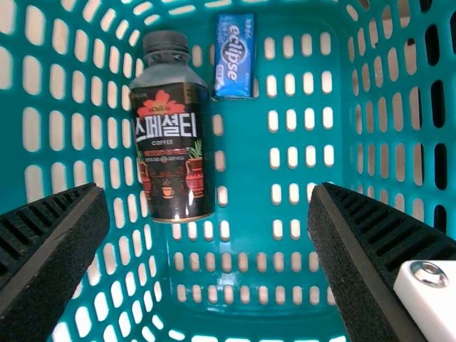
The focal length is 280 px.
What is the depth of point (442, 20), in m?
0.15
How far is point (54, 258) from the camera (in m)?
0.08
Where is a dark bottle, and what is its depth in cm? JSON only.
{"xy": [169, 100], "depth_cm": 22.6}
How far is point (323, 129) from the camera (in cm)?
27.8
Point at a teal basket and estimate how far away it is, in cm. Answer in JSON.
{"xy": [350, 110], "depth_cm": 26.0}
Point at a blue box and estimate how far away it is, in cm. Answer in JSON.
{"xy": [235, 43], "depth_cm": 25.9}
